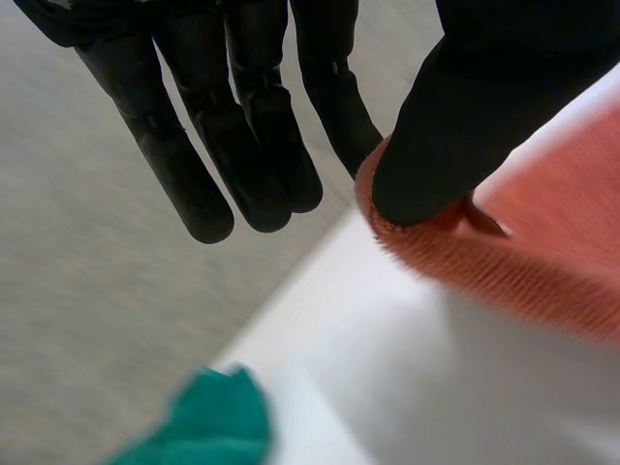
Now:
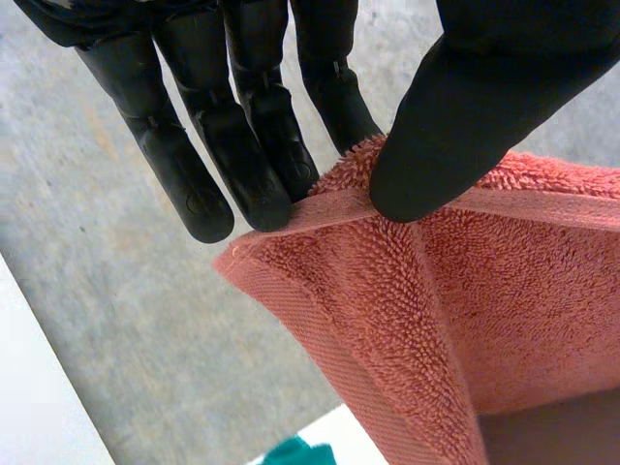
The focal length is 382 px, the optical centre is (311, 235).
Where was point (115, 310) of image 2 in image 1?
out of view
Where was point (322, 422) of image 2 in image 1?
[243, 340]
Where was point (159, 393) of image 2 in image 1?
[23, 380]
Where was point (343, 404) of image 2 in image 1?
[263, 312]
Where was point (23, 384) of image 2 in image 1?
out of view
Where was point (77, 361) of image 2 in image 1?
out of view
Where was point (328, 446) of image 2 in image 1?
[242, 367]
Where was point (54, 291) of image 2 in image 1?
out of view
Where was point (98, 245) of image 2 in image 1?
out of view
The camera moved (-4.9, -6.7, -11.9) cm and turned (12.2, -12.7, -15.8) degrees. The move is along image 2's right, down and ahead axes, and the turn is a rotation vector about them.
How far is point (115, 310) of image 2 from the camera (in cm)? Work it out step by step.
In image 1: out of view, so can't triangulate
Depth ≈ 61.7 cm
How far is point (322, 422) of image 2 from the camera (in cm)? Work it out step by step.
In image 1: (243, 340)
Lens distortion: small
Without the rotation = (243, 340) rotated by (-12.2, 12.7, 15.8) degrees = (287, 417)
Shift in x = 287 - 322 = -35 px
Pixels from centre = 287 - 311 = -24 px
Depth = (focal length · move right - pixels from centre · move ahead) / shift = (382 · (-4.9) - (-24) · (-11.9)) / (-35) = (-1871.8 - 285.6) / (-35) = -2157.4 / (-35) = 61.6 cm
